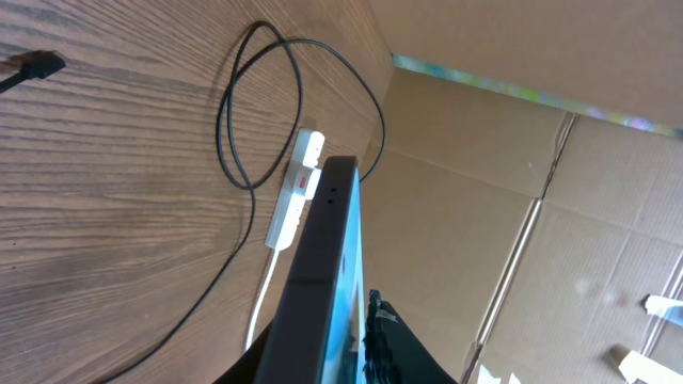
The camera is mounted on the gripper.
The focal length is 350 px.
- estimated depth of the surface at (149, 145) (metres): 0.31
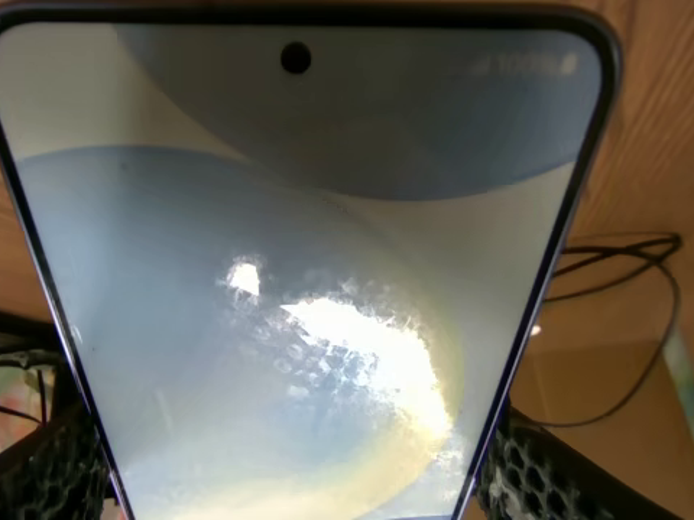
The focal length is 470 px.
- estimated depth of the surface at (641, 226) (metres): 0.36
